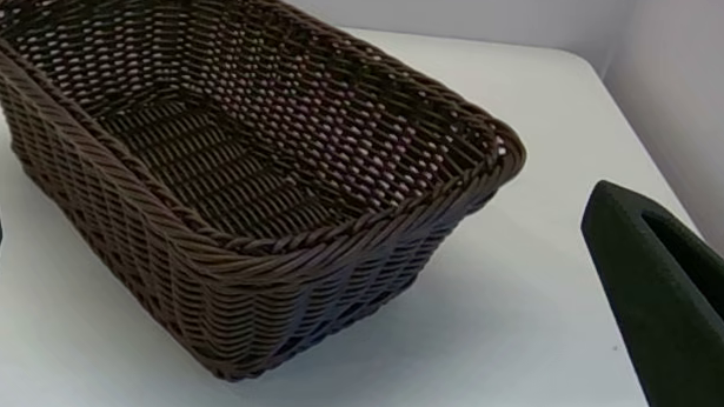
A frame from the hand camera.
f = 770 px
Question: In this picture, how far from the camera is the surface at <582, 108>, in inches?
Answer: Maybe 29 in.

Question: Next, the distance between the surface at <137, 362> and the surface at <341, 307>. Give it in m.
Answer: Just about 0.11 m.

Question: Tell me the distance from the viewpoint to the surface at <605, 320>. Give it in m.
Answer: About 0.49 m.

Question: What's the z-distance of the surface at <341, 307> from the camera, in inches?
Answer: About 15 in from the camera.

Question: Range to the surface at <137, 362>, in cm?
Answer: The surface at <137, 362> sits about 37 cm away.

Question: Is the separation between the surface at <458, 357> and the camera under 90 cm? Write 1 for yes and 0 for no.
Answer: 1

